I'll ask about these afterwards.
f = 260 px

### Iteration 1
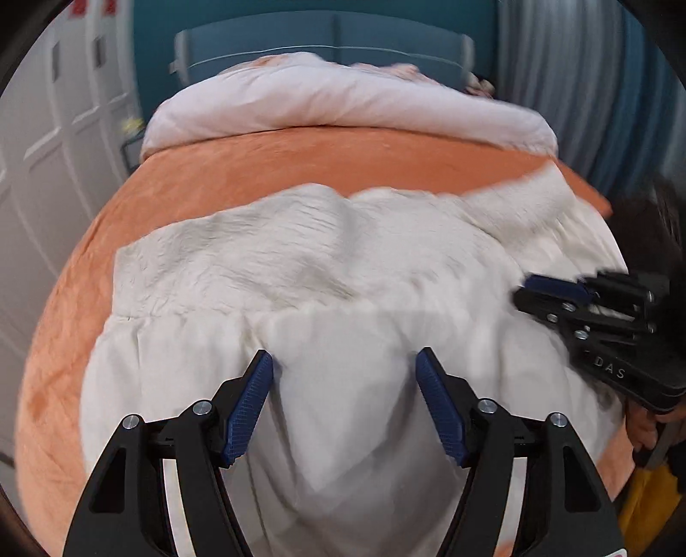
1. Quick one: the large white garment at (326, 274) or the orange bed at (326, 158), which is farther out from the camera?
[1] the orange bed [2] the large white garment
1
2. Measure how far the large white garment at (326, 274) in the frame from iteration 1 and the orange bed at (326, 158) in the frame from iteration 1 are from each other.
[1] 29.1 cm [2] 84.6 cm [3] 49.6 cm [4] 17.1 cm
3
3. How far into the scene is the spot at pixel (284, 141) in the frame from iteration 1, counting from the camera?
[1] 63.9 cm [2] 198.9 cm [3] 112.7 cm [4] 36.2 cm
1

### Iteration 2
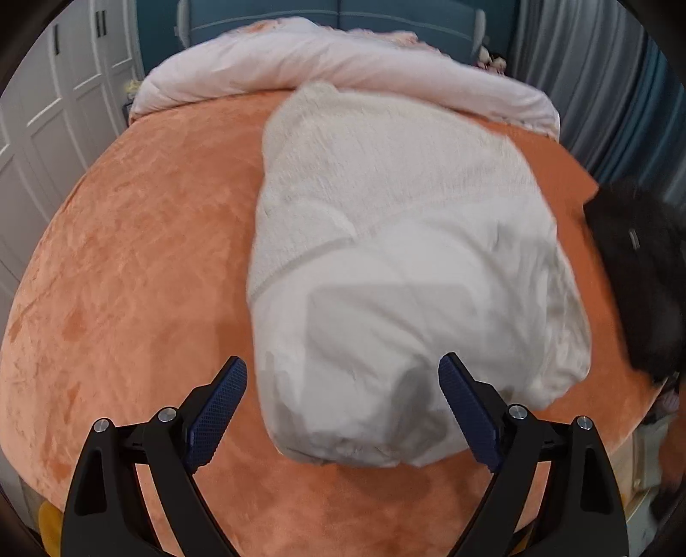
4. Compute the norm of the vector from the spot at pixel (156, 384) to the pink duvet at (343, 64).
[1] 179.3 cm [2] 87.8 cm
2
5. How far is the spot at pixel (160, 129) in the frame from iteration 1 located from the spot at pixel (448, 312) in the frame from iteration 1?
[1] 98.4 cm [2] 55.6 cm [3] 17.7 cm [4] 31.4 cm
1
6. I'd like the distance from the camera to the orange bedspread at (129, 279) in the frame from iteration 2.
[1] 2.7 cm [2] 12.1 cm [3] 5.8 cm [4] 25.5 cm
4
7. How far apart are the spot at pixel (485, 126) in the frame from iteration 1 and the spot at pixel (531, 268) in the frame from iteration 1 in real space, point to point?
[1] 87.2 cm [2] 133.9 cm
1
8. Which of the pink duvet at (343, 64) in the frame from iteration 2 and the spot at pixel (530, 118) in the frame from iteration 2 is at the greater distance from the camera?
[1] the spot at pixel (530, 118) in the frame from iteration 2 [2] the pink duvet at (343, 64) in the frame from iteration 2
1
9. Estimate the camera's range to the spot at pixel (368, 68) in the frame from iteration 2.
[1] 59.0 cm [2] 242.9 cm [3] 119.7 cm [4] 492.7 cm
1
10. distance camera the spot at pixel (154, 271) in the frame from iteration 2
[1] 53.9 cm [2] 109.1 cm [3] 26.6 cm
3
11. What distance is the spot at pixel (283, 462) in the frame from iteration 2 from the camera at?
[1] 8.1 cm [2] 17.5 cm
2
